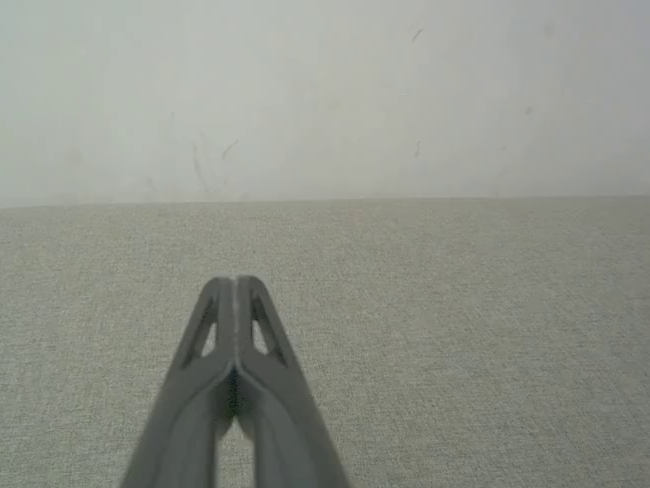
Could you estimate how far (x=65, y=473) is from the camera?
20.6 centimetres

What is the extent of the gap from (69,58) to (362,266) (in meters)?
0.377

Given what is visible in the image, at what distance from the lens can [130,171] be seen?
557 millimetres

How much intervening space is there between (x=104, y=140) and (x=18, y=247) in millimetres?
216

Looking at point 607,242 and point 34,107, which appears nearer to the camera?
point 607,242

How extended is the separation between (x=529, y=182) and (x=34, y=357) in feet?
2.006

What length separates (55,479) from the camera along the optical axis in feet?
0.666

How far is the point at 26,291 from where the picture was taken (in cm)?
30.5

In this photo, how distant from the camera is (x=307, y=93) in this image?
547 millimetres

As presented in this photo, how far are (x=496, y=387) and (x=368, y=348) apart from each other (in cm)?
6.6

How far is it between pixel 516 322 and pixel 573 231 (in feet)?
0.517

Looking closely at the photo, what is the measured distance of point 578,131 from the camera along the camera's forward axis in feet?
2.116

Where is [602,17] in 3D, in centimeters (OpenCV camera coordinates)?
(29.9, -24.6, 56.4)

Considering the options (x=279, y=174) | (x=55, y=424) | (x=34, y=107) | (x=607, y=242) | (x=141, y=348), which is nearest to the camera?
(x=55, y=424)

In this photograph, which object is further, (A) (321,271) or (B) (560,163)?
(B) (560,163)

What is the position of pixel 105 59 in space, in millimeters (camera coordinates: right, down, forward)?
(-229, -193, 480)

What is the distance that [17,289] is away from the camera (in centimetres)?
30.6

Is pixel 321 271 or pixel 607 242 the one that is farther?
pixel 607 242

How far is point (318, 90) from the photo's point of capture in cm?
54.8

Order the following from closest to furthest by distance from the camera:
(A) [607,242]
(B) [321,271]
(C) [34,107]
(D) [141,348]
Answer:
(D) [141,348]
(B) [321,271]
(A) [607,242]
(C) [34,107]

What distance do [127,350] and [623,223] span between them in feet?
1.353

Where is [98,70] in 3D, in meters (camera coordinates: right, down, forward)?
(-0.239, -0.183, 0.485)

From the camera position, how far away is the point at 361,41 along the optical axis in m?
0.526
